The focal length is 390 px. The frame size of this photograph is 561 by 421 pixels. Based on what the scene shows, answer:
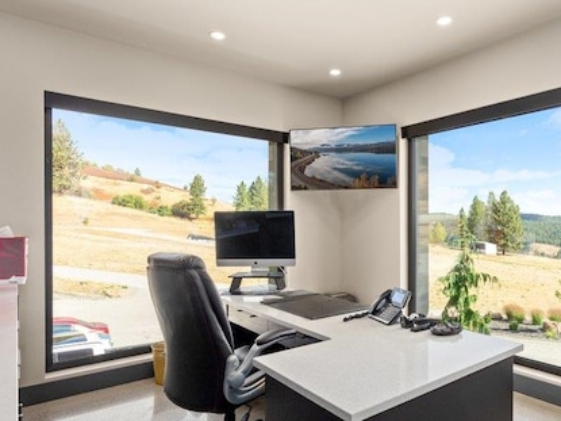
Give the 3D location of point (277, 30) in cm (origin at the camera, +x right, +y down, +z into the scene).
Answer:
(0, -142, 326)

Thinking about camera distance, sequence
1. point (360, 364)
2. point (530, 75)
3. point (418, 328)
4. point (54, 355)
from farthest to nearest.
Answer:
1. point (54, 355)
2. point (530, 75)
3. point (418, 328)
4. point (360, 364)

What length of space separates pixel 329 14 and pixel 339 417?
277 centimetres

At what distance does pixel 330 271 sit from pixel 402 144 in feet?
5.57

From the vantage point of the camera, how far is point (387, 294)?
2091mm

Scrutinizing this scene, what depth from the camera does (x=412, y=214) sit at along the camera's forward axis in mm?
4037

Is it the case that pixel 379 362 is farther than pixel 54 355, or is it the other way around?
pixel 54 355

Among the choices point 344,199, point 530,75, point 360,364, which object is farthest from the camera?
point 344,199

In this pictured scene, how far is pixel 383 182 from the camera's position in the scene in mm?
3968

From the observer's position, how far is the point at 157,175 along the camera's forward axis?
3.89 meters

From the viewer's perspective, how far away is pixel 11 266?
3052mm

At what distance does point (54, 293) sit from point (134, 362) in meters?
0.86

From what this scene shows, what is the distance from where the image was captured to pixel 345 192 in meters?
4.67

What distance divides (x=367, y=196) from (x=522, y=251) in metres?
1.79

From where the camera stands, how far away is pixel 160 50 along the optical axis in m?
3.76

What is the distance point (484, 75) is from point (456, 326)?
2473 mm

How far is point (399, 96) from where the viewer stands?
408 cm

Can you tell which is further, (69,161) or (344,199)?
(344,199)

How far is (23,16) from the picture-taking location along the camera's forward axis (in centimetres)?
333

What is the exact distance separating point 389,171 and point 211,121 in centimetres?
183

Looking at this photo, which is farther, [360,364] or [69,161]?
[69,161]

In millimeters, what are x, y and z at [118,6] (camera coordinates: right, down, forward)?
(-1104, -1421, 3058)

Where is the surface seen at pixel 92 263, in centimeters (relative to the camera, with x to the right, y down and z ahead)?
(-158, 47, 361)
